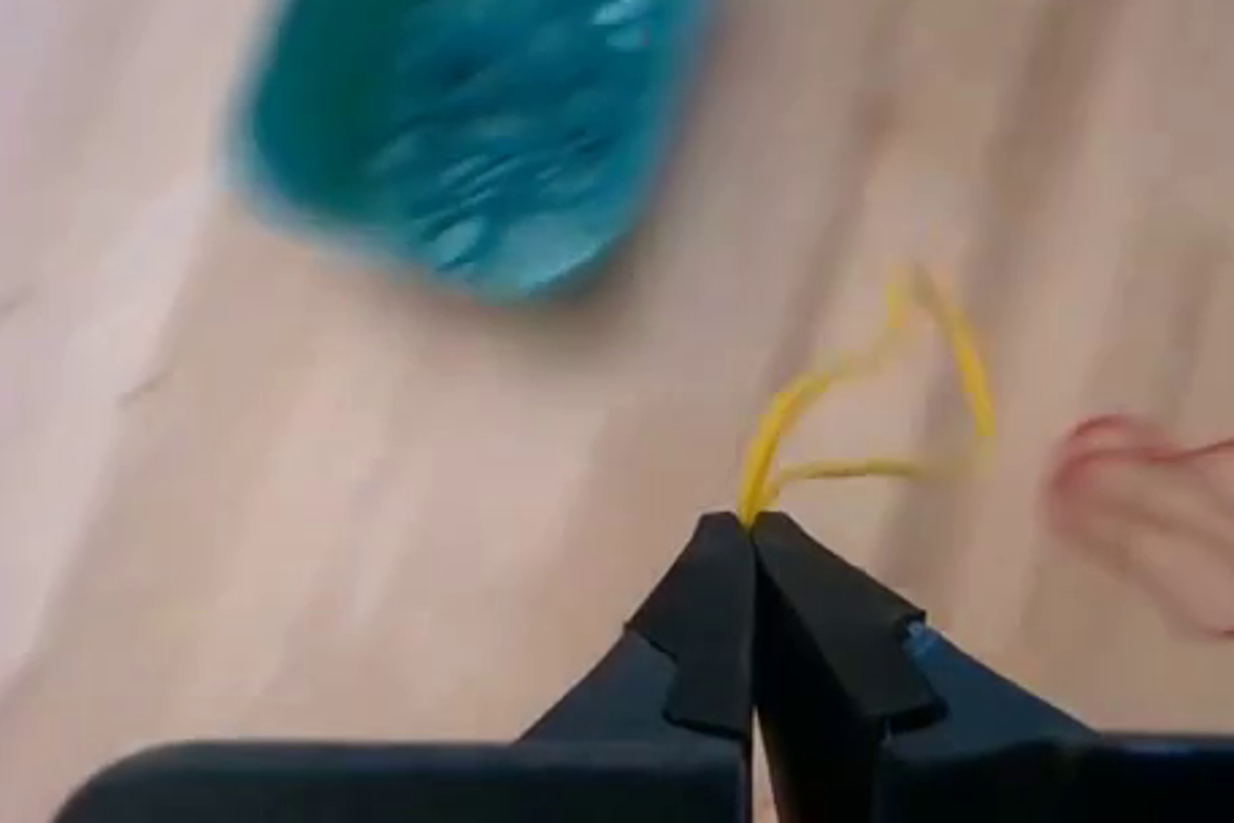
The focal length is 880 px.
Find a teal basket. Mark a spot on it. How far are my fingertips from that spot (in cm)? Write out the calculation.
Where the fingertips would meet: at (737, 565), depth ~ 11.0 cm
Teal basket: at (453, 131), depth ~ 28.0 cm
Forward = object depth - fingertip depth = 28.0 - 11.0 = 17.0 cm
Right of the fingertips ~ -7.5 cm
Down from the fingertips ~ -10.9 cm
Total distance = sqrt(forward**2 + right**2 + down**2) = sqrt(17.0**2 + (-7.5)**2 + (-10.9)**2) = 21.5 cm
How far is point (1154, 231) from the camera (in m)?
0.283
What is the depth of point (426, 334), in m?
0.276
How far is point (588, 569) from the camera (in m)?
0.268
